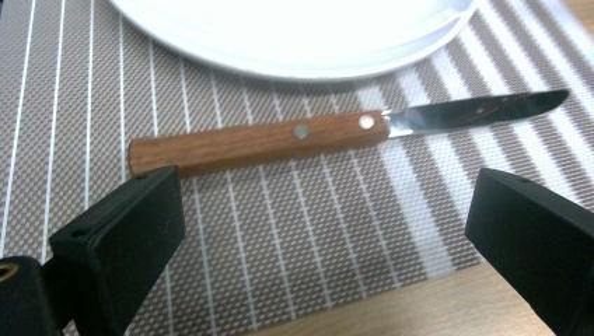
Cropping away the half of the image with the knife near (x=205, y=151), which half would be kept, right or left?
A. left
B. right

B

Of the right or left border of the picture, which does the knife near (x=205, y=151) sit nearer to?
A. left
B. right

A

